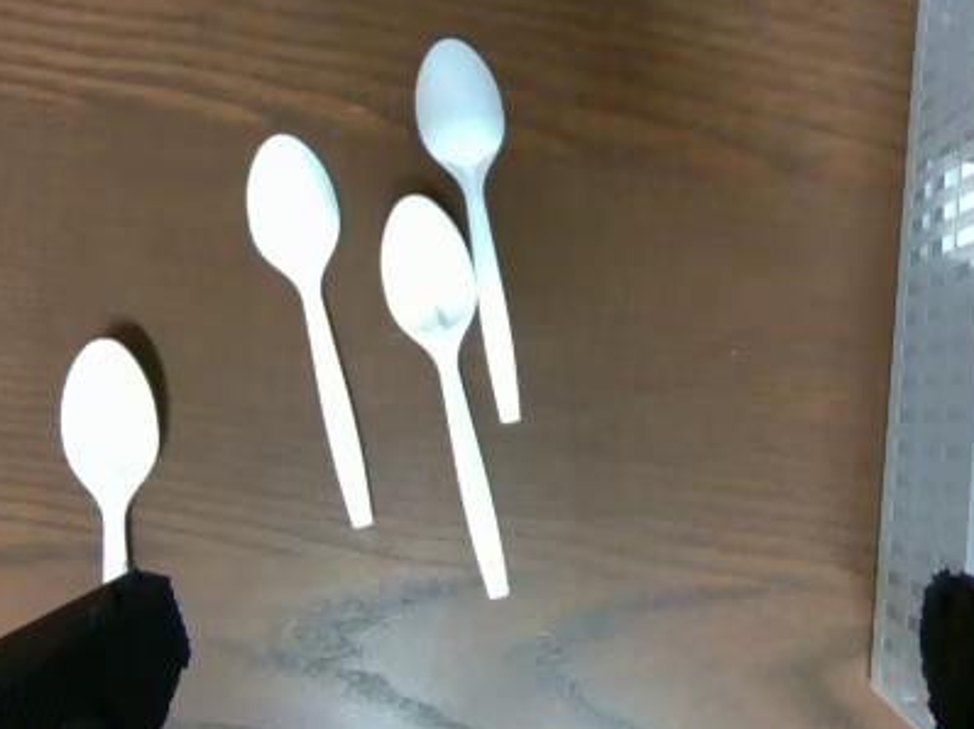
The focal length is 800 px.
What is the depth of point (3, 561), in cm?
31.7
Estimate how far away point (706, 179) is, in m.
0.35
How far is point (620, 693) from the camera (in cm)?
32.9
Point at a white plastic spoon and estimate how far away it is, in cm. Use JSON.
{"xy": [108, 424], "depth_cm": 32.2}
